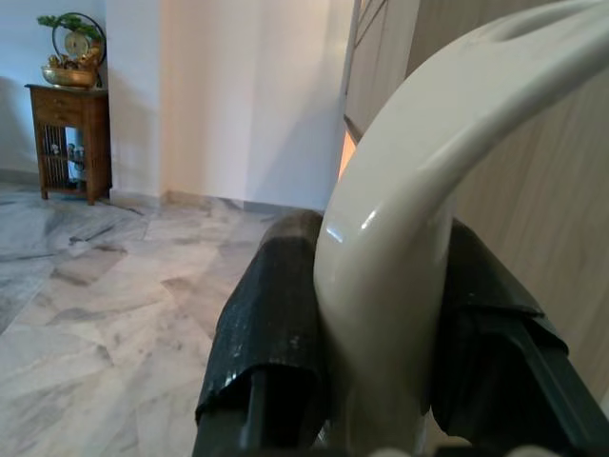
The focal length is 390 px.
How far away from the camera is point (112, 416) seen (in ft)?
3.149

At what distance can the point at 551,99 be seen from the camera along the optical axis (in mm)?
65

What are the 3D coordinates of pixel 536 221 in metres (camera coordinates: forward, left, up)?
(0.593, -0.356, 0.003)

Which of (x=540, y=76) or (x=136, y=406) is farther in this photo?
(x=136, y=406)

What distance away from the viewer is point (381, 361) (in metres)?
0.061

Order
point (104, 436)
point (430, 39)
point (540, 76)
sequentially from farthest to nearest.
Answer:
point (104, 436) → point (430, 39) → point (540, 76)

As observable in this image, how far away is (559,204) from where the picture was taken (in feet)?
1.913

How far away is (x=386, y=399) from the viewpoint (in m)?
0.063

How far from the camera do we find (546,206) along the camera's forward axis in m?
0.585

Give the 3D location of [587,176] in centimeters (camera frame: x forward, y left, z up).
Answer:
(56.8, -41.6, 6.9)

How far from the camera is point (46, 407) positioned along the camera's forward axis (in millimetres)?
966

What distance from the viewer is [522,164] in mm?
568

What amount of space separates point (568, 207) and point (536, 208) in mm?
47

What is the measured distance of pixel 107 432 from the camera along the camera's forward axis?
0.919 meters

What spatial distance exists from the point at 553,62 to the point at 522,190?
59.3cm

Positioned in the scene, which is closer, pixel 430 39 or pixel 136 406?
pixel 430 39

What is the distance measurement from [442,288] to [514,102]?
0.111ft

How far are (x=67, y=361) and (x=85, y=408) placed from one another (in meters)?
0.211

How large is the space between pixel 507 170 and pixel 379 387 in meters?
0.595

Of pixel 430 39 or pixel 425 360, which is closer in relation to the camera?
pixel 425 360

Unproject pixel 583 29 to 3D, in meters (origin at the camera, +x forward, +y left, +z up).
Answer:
(0.062, -0.045, 0.031)

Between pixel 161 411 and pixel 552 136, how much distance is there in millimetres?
1044

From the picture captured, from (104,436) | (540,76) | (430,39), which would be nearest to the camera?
(540,76)
